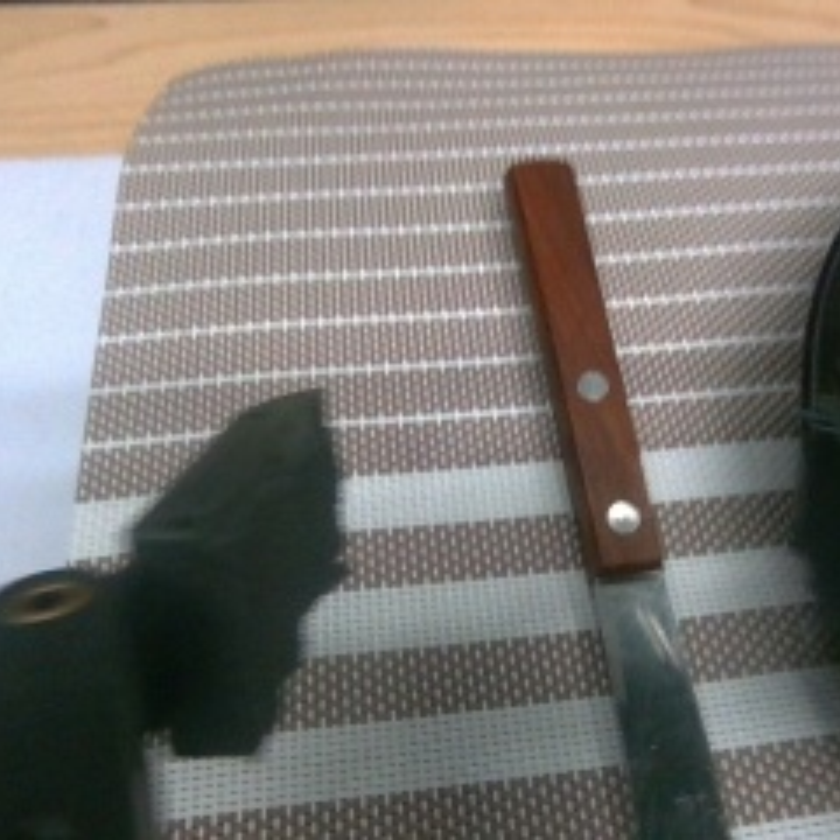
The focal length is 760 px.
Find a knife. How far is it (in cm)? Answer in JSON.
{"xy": [670, 761], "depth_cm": 12.1}
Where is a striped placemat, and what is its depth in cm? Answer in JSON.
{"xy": [313, 260], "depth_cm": 17.5}
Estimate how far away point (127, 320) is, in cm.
16.4
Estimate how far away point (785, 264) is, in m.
0.180
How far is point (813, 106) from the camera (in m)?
0.217
